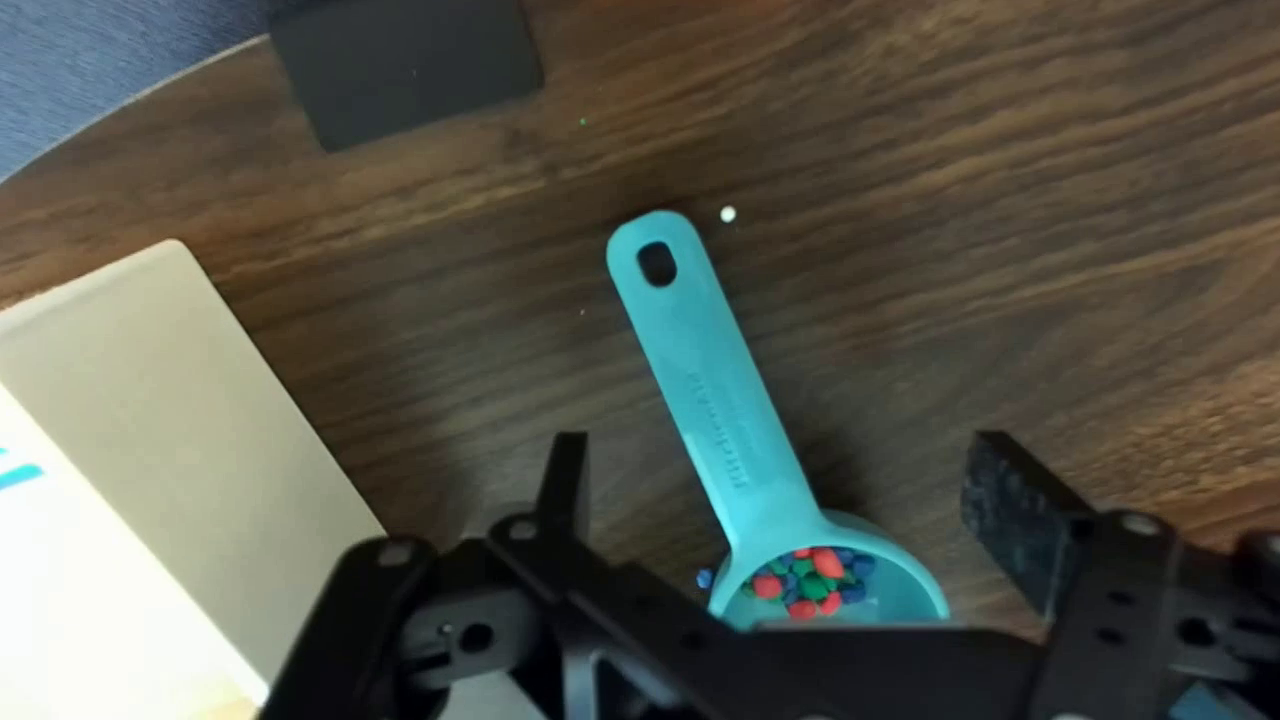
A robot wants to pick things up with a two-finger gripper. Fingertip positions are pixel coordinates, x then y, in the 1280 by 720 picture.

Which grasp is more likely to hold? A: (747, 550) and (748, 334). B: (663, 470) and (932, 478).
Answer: B

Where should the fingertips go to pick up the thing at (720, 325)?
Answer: [[654, 464], [828, 411]]

